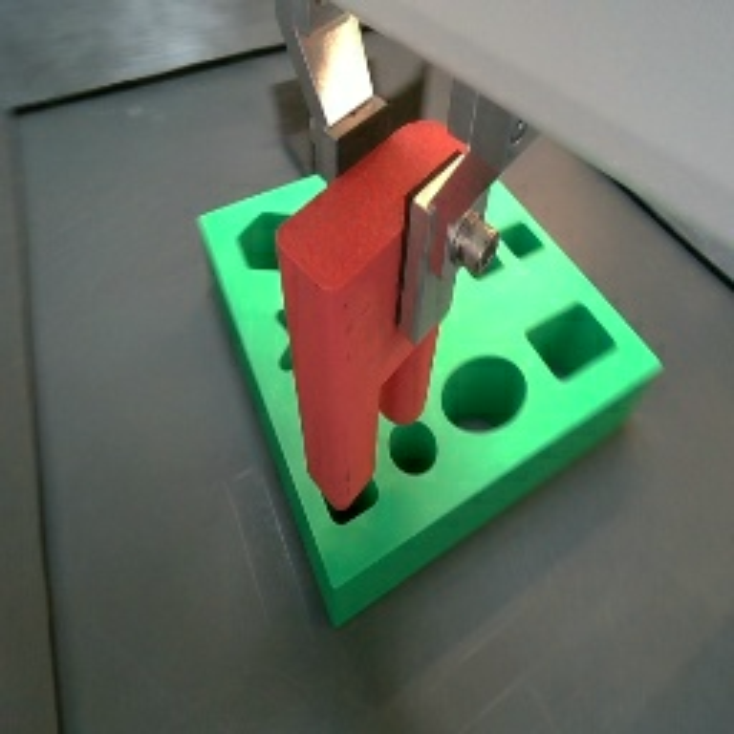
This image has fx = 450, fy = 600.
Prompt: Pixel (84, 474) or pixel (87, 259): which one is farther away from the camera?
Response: pixel (87, 259)

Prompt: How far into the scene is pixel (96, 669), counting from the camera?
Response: 230 mm

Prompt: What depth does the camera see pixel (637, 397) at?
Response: 295 mm

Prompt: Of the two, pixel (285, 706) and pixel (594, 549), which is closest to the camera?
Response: pixel (285, 706)

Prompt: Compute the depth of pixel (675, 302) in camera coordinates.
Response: 380 mm

